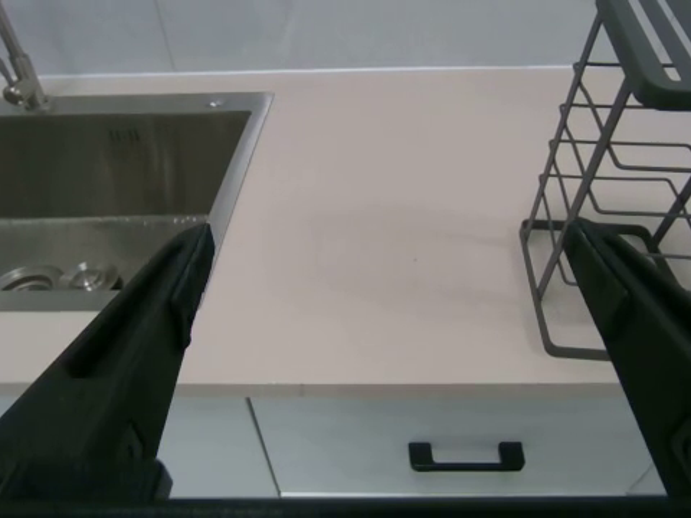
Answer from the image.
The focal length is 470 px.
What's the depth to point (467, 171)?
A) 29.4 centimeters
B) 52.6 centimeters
B
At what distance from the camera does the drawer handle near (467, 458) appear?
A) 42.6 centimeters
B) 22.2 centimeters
A
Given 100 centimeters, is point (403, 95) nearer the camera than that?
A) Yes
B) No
A
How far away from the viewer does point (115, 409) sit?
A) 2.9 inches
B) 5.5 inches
A
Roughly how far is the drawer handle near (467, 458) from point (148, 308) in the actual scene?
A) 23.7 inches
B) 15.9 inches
B
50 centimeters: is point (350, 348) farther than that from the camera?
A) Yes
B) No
B
